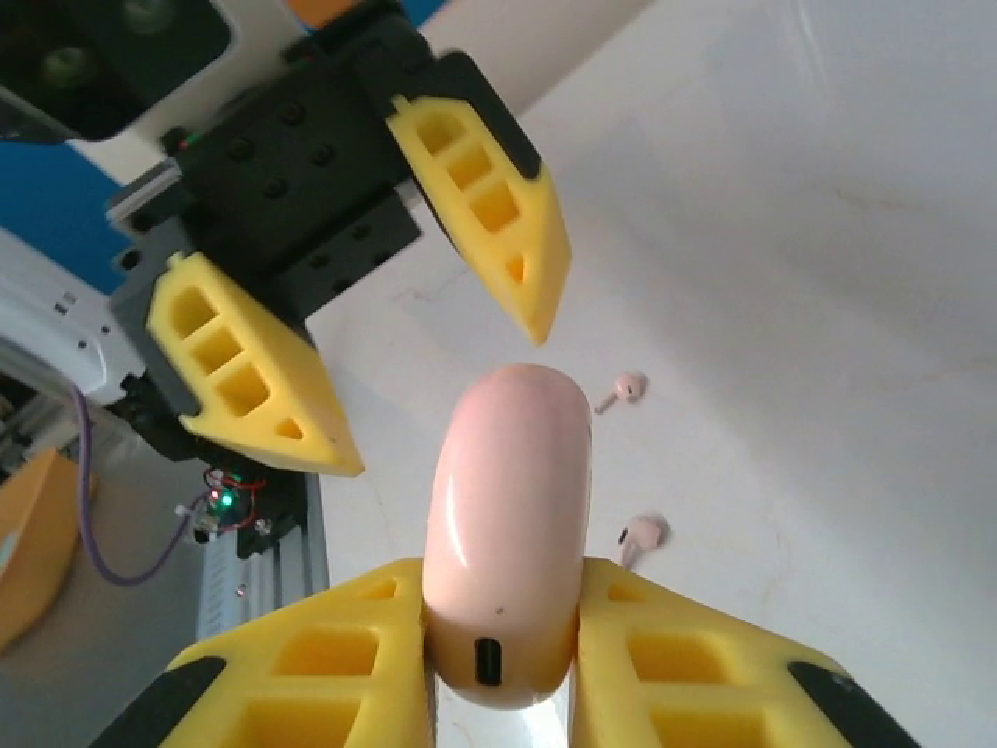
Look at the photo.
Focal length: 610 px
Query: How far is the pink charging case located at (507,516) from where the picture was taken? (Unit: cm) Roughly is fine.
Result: 7 cm
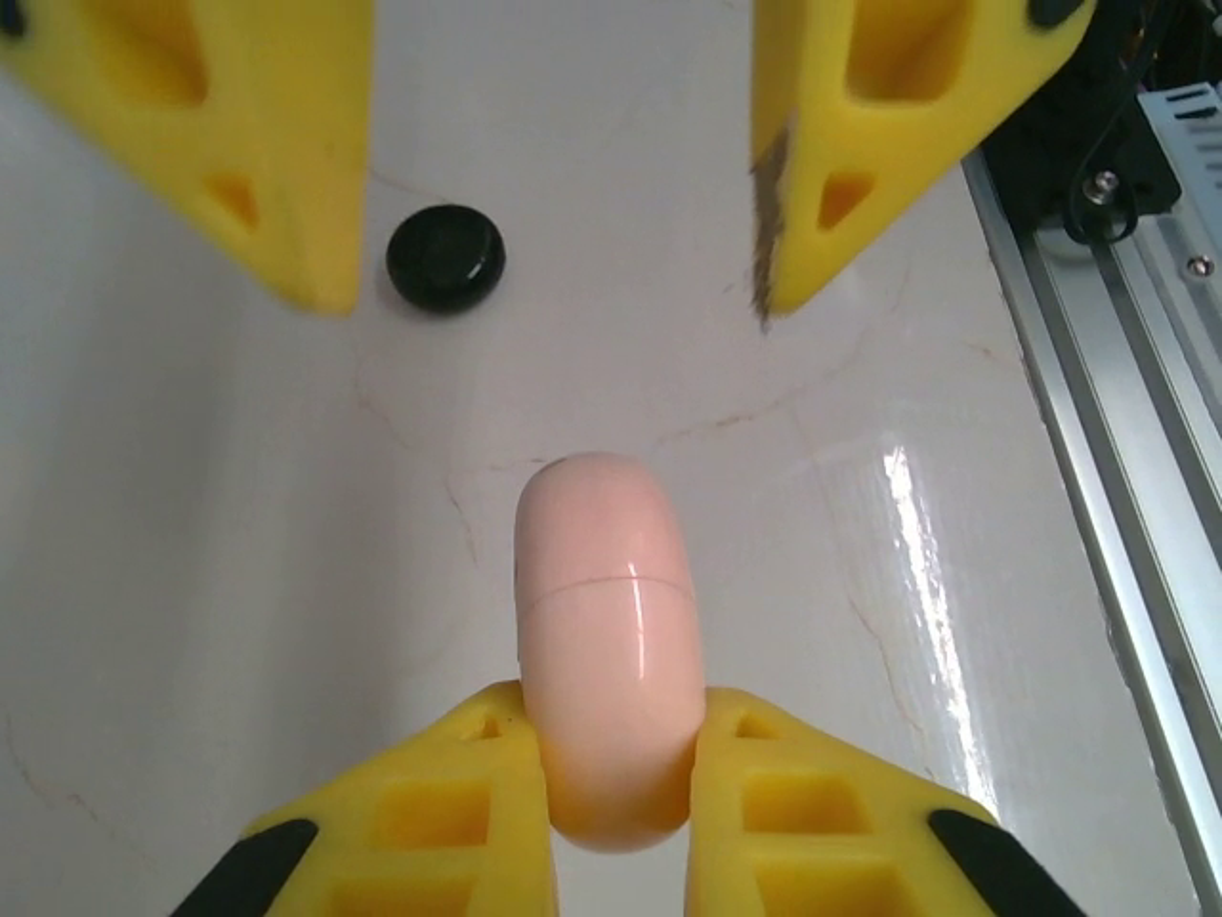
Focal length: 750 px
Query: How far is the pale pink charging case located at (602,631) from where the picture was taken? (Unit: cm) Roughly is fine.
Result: 7 cm
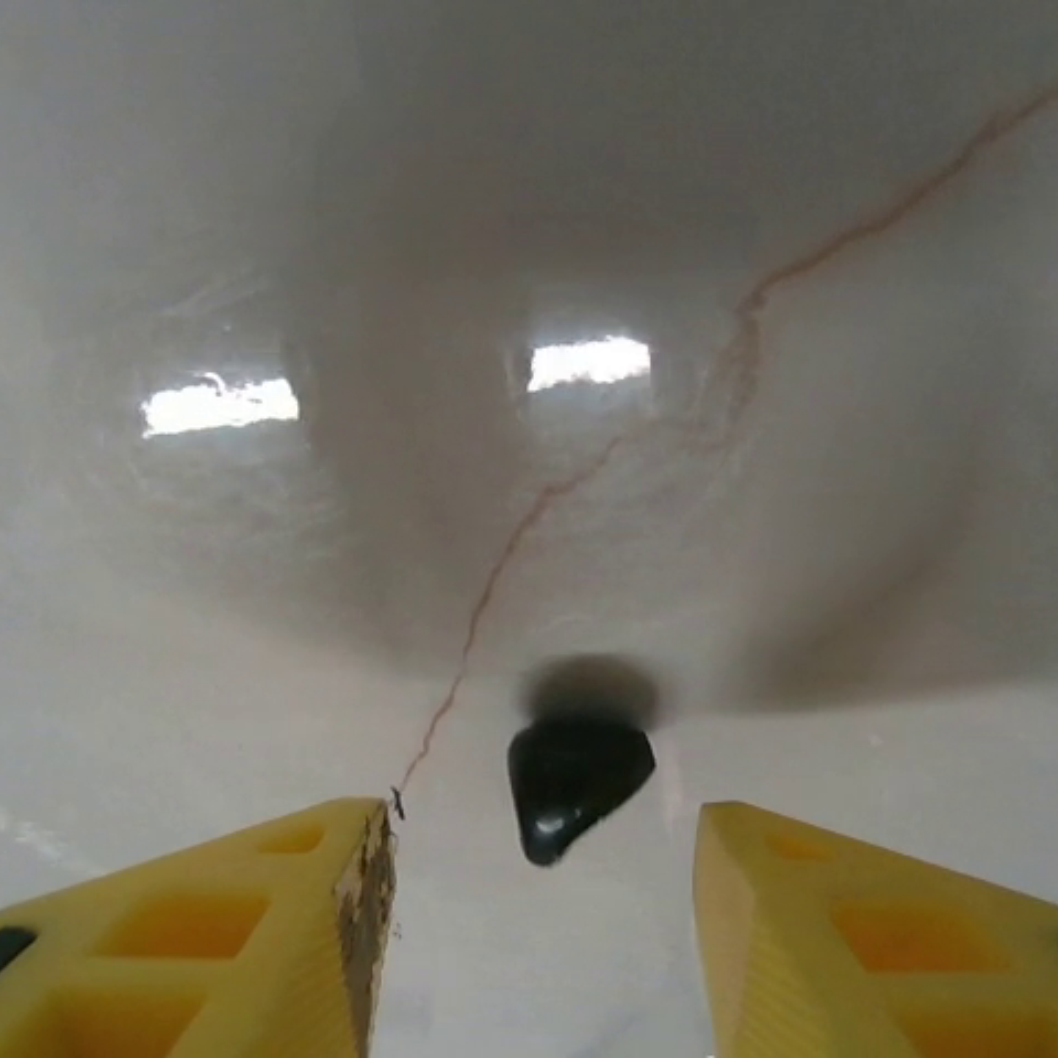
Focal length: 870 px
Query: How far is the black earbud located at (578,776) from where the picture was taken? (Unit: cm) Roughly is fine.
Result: 9 cm
